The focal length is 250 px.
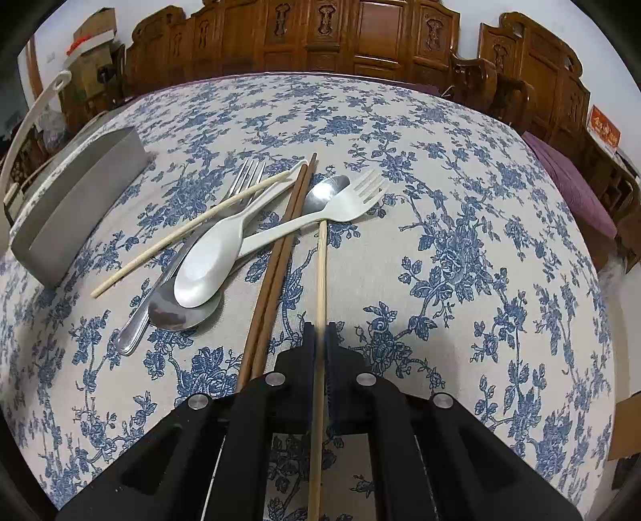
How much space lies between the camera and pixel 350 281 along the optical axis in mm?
148

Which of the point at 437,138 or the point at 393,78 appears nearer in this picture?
the point at 437,138

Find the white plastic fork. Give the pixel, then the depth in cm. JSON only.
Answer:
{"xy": [344, 206], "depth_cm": 17.0}

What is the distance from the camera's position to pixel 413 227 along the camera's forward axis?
0.173m

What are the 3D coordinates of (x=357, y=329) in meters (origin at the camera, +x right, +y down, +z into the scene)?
(0.021, 0.032, 0.132)

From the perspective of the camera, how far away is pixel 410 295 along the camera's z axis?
0.143m

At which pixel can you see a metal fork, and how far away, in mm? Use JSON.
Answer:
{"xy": [240, 180], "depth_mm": 203}

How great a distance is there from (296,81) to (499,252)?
19.02 inches

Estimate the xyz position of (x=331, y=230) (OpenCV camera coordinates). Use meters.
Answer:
(0.009, -0.028, 0.170)

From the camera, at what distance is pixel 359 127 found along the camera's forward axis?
26.4 centimetres

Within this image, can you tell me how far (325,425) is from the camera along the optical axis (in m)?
0.104

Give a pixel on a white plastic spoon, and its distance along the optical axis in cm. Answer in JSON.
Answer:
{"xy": [212, 261], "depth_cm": 13.3}

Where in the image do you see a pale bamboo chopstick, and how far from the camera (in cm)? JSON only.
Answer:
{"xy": [321, 273], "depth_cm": 14.9}

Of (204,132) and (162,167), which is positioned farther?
(204,132)

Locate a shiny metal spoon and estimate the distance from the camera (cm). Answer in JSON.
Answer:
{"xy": [176, 313], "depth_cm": 12.1}

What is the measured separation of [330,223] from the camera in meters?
0.173

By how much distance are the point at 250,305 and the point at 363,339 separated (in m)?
0.067

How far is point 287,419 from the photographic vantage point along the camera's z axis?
65 mm

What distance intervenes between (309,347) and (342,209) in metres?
0.105

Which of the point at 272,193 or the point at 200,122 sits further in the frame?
the point at 200,122

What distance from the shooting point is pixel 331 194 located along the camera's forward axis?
0.174 meters

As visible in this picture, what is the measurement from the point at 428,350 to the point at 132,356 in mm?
180
